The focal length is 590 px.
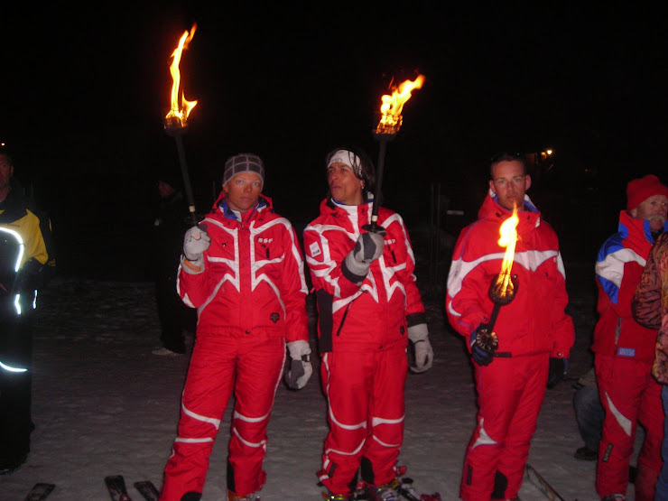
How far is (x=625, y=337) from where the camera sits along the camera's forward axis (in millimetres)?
3408

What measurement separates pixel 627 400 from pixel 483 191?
1382 centimetres

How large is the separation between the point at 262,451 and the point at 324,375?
22.6 inches

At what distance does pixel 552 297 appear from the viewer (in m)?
3.43

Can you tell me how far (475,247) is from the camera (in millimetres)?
3379

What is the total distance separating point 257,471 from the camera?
3477 mm

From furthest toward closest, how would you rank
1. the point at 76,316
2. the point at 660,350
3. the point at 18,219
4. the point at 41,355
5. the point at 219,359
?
the point at 76,316 → the point at 41,355 → the point at 18,219 → the point at 219,359 → the point at 660,350

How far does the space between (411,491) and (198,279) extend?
189 cm

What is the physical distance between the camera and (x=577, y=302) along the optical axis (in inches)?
444

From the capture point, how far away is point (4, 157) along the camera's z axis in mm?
3924

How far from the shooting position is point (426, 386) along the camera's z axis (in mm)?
6160

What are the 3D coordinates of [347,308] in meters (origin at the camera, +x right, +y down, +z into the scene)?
(0.08, 0.34, 3.47)

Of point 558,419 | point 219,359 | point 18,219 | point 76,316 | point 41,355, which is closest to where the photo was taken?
point 219,359

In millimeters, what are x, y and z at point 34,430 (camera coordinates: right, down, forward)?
(-2414, 1449, 4746)

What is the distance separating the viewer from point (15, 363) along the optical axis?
3891mm

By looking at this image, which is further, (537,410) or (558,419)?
(558,419)

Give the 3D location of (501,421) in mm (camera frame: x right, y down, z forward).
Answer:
(936, 953, 3287)

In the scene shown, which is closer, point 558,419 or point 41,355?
point 558,419

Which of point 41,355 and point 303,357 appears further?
point 41,355

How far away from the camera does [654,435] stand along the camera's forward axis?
3348mm

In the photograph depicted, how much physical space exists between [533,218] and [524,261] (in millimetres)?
262

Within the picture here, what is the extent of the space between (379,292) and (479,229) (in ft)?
2.26

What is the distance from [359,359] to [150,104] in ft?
68.6
